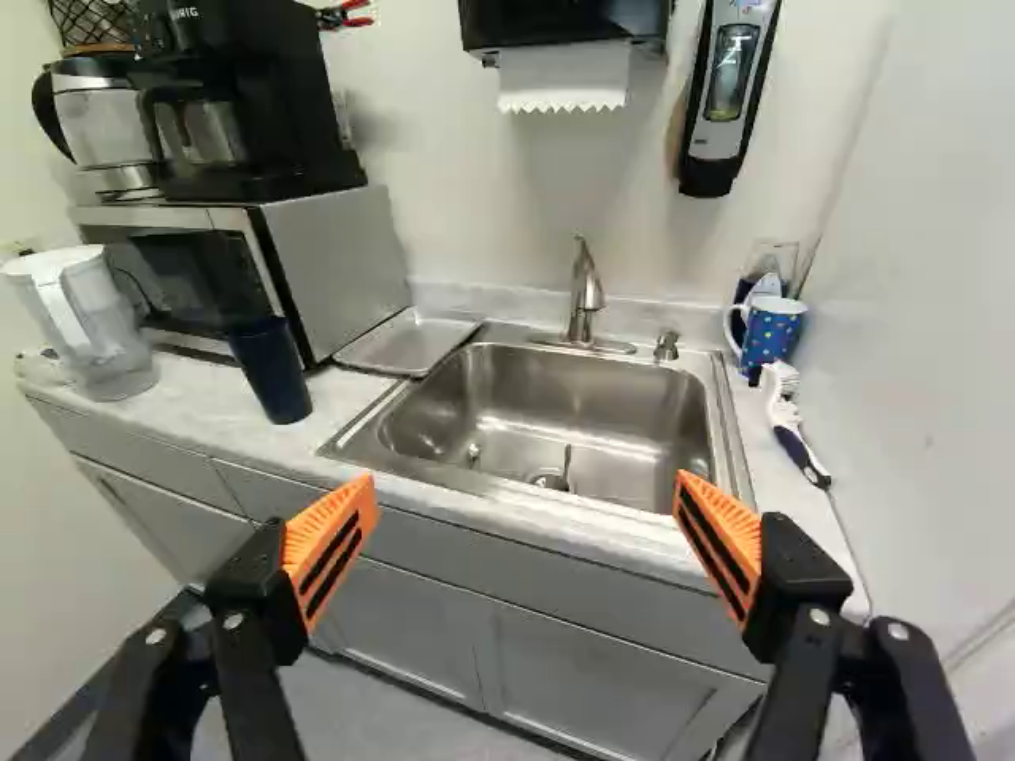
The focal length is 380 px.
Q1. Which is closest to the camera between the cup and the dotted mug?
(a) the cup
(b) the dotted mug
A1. a

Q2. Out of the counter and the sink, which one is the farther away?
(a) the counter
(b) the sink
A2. b

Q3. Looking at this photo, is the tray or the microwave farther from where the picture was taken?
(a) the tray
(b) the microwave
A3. a

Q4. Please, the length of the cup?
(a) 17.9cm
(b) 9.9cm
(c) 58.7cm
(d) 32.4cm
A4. a

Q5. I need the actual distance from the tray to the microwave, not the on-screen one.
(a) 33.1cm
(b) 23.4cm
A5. b

